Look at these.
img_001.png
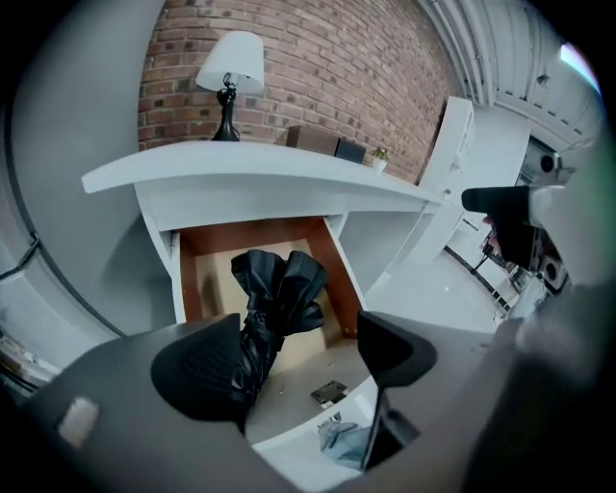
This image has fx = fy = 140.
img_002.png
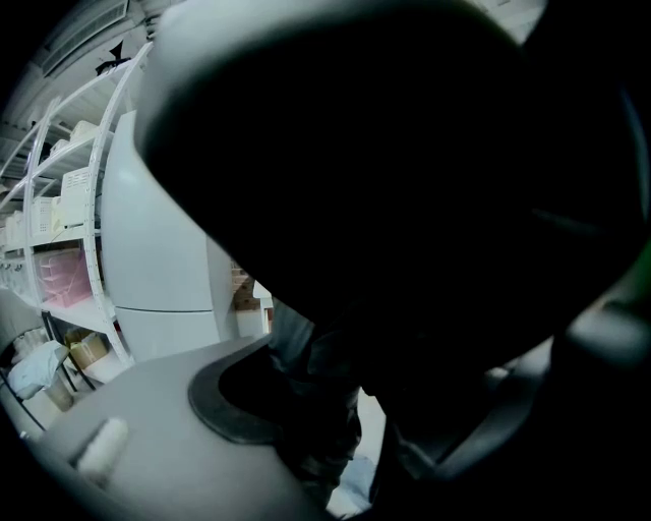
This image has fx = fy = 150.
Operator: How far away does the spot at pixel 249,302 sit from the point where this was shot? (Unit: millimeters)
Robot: The depth is 1141 mm.
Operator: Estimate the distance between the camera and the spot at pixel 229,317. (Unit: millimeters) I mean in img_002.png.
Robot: About 807 mm.
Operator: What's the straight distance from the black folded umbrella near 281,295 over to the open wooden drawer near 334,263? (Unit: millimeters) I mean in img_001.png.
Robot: I'd say 159 mm.
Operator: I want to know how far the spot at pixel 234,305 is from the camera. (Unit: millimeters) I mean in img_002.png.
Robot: Maybe 1047 mm.
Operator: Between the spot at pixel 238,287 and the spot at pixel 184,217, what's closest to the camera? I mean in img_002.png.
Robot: The spot at pixel 184,217 is closer to the camera.
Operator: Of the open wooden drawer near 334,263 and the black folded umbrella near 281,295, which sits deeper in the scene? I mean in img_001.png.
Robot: The open wooden drawer is the more distant one.
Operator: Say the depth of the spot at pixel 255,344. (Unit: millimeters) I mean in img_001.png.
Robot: Approximately 161 mm.
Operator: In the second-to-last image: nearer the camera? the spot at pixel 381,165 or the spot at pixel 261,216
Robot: It looks like the spot at pixel 261,216 is nearer.
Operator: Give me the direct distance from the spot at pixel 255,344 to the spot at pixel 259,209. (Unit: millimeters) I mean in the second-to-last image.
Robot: ~181 mm
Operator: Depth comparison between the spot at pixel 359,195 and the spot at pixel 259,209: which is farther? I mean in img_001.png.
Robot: The spot at pixel 359,195 is further away.
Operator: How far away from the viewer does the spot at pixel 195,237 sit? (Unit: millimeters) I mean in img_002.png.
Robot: Estimated at 446 mm.
